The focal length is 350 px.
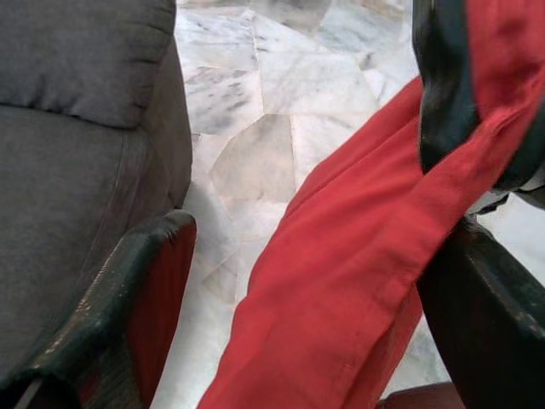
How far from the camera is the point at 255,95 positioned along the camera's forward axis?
46.18 inches

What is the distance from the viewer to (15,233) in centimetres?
43.6

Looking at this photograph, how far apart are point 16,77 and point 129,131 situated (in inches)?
6.29

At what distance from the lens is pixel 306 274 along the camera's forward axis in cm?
10.6

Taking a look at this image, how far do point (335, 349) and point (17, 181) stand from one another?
53.4 centimetres

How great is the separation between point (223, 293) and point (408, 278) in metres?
0.807

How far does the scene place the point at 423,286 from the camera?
8.2 centimetres

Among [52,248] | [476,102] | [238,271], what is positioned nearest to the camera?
[476,102]

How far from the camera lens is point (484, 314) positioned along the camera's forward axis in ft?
0.212

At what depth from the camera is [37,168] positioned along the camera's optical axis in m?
0.477

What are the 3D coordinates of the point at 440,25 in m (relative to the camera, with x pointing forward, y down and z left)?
(0.076, -0.040, -0.036)

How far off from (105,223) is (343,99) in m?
0.898

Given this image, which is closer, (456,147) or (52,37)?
(456,147)

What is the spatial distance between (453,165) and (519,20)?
0.031 m

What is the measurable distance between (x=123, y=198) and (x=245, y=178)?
0.504m

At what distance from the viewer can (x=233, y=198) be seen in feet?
3.192

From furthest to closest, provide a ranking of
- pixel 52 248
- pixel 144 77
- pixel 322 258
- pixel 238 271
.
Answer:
pixel 238 271
pixel 144 77
pixel 52 248
pixel 322 258

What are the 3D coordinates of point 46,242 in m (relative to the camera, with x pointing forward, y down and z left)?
(0.445, 0.048, 0.298)

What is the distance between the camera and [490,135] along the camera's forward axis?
0.065m

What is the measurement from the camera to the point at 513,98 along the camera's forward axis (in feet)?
0.218

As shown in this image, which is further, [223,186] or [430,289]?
[223,186]

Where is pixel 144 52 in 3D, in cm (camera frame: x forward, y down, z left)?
(50.6, -22.5, 19.5)
